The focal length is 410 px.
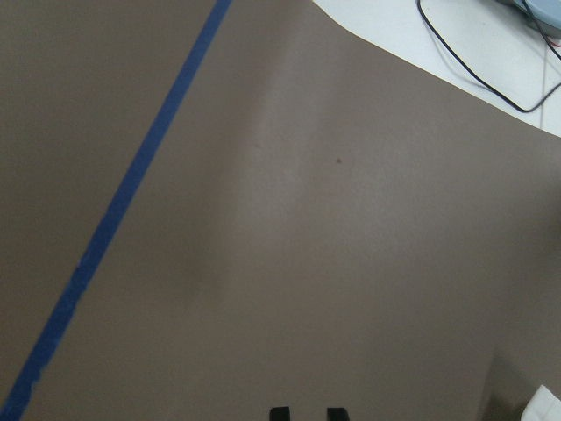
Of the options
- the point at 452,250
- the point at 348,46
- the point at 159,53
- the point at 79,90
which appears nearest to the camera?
the point at 79,90

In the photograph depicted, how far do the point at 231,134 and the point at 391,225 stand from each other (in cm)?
12.9

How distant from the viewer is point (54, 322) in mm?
210

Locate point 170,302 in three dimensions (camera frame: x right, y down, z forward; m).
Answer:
(-0.062, 0.050, 0.231)

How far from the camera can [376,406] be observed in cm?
25.0

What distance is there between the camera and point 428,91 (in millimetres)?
339

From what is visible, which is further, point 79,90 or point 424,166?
point 424,166

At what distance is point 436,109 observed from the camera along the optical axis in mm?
337

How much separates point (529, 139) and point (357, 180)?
18.2 cm

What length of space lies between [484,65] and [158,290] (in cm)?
50.7

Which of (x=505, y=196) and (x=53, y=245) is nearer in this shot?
(x=53, y=245)

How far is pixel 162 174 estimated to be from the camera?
25.0 cm

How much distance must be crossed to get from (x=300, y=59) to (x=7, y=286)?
24.0 cm

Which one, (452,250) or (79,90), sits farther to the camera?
(452,250)

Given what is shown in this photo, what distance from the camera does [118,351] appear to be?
0.708 ft

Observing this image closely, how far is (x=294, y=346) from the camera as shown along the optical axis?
0.804ft

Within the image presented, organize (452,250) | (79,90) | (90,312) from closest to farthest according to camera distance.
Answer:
1. (90,312)
2. (79,90)
3. (452,250)

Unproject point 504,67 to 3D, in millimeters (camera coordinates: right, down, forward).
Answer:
(297, -194, 541)

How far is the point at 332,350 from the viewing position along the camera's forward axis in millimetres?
252

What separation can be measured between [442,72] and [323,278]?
365 millimetres

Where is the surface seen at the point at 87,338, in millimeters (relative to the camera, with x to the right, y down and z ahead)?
(-101, 66, 213)

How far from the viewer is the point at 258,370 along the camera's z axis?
0.23 metres

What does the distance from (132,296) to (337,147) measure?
0.17 metres
